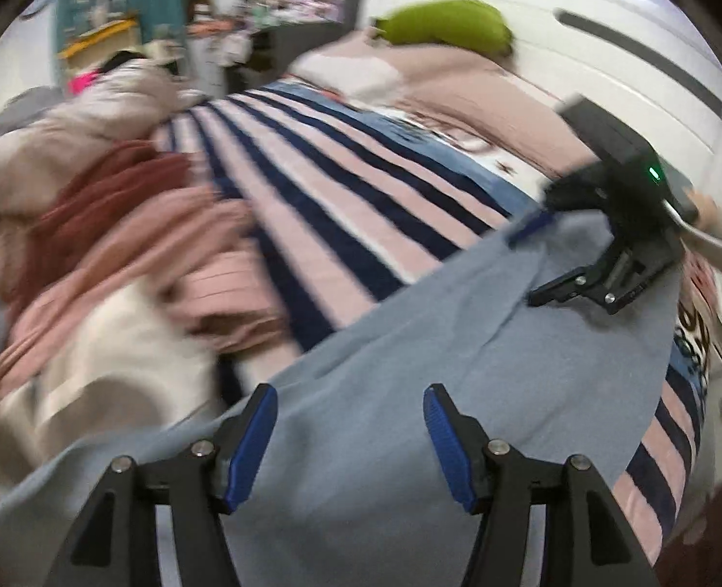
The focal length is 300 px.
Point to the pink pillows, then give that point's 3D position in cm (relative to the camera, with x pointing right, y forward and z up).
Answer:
(429,70), at (17.2, 56.4, 54.7)

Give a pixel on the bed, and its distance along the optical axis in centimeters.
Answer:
(333, 187), 34.1 centimeters

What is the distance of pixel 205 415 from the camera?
0.132 m

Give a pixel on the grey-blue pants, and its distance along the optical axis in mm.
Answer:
(401, 352), 181 mm

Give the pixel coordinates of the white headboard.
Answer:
(643, 42)

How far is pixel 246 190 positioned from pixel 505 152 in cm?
43.6

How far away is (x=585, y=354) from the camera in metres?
0.170

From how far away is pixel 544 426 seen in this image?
142 millimetres

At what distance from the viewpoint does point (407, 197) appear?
32.7cm

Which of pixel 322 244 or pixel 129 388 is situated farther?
pixel 322 244

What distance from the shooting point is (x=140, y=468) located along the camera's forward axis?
2.28 inches

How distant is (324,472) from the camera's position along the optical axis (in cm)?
13.4

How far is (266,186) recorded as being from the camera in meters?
0.346

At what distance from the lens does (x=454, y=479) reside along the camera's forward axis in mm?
72

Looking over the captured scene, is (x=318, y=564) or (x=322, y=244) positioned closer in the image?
(x=318, y=564)

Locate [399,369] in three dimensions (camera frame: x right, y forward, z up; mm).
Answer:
(23, 174, -45)

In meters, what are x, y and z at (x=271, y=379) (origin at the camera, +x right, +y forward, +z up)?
(-0.054, 0.170, -0.052)

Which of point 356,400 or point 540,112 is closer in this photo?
point 356,400

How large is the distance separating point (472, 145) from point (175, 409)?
21.65 inches

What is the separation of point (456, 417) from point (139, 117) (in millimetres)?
882

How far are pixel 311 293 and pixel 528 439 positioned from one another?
0.182m

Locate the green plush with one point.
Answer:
(443, 20)
